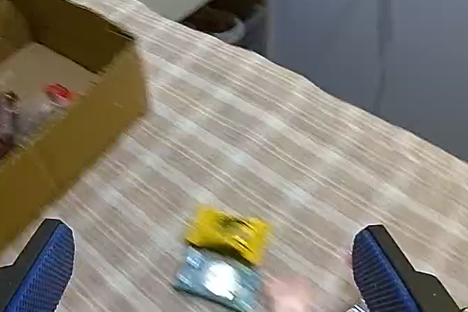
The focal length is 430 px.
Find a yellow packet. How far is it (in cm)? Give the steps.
Pixel: (228, 233)
Edges: (191, 220), (266, 245)
Size in the image = sqrt((266 - 191)^2 + (245 - 220)^2) = 79 px
Real size: about 4.8 cm
Distance = focal length * real size / size in the image = 430 * 4.8 / 79 = 26.1 cm
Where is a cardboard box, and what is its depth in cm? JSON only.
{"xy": [95, 127], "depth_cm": 27.7}
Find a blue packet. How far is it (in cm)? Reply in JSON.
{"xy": [218, 280], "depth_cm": 22.8}
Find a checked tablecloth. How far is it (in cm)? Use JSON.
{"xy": [452, 177], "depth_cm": 26.4}
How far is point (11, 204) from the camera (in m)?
0.24
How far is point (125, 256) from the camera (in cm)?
24.5
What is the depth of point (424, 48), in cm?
65.2
